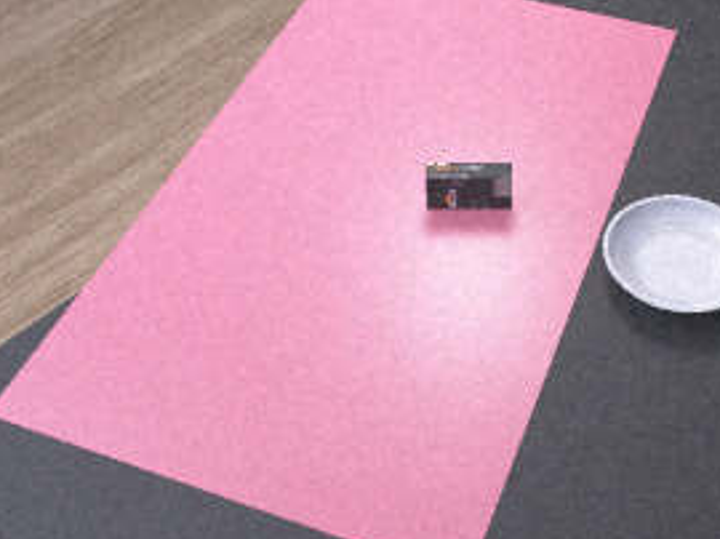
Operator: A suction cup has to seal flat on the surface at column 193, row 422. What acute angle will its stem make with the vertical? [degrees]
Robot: 0 deg
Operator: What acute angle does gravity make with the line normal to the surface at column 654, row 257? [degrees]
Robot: 1 deg
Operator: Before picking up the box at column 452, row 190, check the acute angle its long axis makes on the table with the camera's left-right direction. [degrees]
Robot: 4 deg
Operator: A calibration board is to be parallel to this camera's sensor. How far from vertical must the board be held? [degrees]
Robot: 49 deg
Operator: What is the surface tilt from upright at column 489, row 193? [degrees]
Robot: 1 deg
